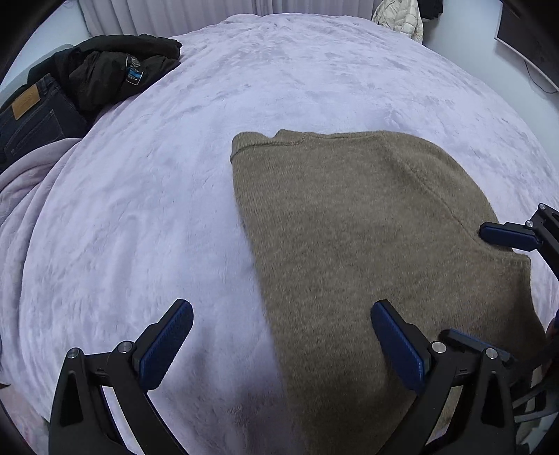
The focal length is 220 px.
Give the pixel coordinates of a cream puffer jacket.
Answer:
(398, 17)

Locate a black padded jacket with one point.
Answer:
(111, 66)

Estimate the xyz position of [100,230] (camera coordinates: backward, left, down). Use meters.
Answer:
(-0.187, 0.210, -0.010)

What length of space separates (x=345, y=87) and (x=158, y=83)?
444mm

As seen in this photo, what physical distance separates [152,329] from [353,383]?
0.336 ft

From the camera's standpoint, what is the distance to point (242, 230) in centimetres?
17.4

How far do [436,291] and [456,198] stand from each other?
0.09m

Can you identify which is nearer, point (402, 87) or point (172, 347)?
point (172, 347)

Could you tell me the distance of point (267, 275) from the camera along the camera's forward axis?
0.400 ft

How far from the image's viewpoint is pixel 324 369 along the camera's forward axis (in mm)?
94

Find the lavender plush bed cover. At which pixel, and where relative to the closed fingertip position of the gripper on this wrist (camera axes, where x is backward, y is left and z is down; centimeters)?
[157,209], offset (-6.5, 12.7, -6.5)

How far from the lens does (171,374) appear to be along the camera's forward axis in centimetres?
12.3

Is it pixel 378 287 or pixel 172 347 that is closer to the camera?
pixel 172 347

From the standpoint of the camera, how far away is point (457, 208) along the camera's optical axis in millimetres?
129

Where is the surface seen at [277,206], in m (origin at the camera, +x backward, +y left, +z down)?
(-0.140, 0.002, -0.021)

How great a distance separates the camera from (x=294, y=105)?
0.26m

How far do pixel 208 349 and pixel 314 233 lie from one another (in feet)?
0.35

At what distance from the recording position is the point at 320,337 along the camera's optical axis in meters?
0.10

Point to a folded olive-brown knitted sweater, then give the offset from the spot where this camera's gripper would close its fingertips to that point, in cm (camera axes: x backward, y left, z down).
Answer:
(367, 245), offset (0.8, -5.2, -3.1)

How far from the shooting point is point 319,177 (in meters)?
0.16

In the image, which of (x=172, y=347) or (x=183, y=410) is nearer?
(x=172, y=347)
